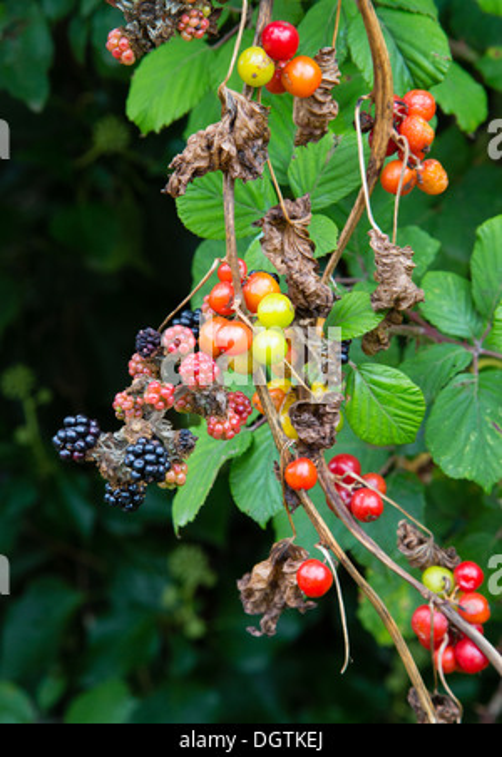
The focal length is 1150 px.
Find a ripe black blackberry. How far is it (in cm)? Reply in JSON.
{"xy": [76, 437], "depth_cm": 34.1}
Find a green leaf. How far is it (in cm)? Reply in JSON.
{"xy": [404, 49], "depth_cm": 41.2}
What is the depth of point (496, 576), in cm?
45.7
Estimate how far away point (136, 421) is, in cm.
33.9
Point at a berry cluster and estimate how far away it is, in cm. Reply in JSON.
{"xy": [439, 625], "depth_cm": 35.5}
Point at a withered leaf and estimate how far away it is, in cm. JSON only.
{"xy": [297, 257], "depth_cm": 34.4}
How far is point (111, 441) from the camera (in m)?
0.343
